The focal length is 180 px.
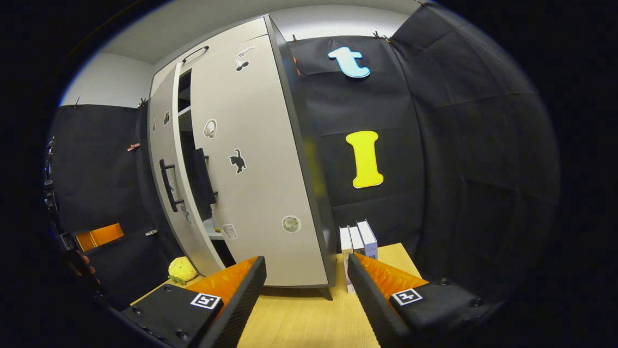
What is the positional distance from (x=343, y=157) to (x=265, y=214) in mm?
555

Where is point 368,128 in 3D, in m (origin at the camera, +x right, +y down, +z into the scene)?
(0.299, -0.261, 0.813)

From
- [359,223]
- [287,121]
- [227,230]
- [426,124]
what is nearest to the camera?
[287,121]

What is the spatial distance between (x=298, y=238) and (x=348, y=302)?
1.067ft

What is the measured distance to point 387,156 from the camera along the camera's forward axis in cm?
83.2

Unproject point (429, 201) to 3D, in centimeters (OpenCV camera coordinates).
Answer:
(69.6, 17.3, 81.7)

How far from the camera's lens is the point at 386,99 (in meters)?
0.791

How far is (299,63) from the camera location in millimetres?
769

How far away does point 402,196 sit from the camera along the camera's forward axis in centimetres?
86.1

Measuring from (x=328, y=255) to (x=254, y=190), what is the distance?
0.883 ft

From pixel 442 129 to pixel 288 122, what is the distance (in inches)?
29.83

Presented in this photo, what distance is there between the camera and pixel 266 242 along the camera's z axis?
1.297 feet

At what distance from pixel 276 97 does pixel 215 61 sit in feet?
0.842

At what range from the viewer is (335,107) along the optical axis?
0.797 meters

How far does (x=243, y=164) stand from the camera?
0.370 meters

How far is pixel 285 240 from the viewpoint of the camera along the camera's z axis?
1.287ft

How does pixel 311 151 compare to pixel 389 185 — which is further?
pixel 389 185

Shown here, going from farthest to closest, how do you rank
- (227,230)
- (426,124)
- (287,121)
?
(426,124) → (227,230) → (287,121)

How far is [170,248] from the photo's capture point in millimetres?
632

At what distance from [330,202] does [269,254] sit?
1.626ft

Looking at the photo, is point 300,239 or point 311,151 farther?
point 311,151

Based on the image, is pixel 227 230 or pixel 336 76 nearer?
pixel 227 230

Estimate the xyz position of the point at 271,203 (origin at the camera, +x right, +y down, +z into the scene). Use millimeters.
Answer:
(-83, 75, 379)
